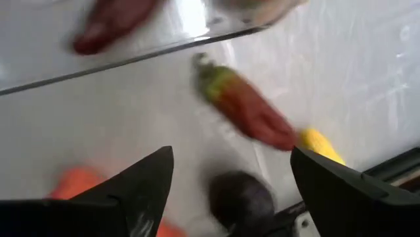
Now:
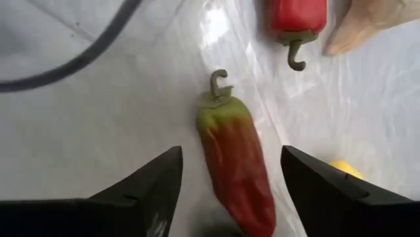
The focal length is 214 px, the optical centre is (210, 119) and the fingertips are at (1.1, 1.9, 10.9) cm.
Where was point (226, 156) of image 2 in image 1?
[235, 105]
